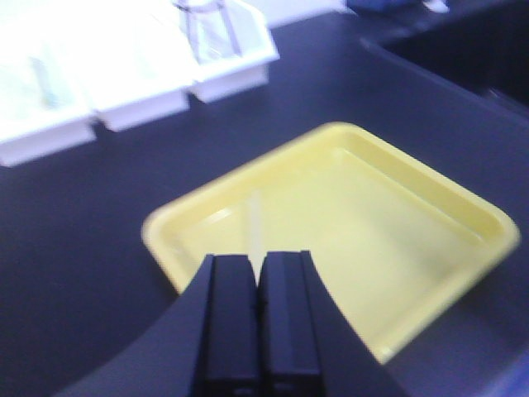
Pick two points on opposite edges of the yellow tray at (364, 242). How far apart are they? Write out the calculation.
True size: about 29.6 cm
Opposite edges: (202, 186), (475, 281)
Apparent size = sqrt((475 - 202)^2 + (281 - 186)^2) = 289 px
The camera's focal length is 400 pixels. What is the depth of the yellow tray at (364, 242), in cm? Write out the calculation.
Depth = focal length * true size / apparent size = 400 * 29.6 / 289 = 41.0 cm
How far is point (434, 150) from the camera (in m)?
0.554
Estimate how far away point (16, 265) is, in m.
0.444
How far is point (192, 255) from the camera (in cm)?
44.4
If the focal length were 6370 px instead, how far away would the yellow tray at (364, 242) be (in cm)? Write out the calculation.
Depth = focal length * true size / apparent size = 6370 * 29.6 / 289 = 652.4 cm
